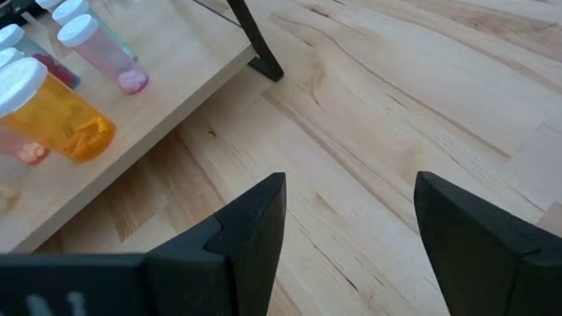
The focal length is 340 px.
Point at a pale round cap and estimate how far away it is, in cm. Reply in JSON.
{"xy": [8, 36], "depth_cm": 26.9}
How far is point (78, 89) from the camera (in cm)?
31.1
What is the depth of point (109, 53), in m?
0.259
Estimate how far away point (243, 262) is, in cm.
6.8
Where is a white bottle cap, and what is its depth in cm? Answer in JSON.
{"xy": [75, 6], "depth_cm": 25.8}
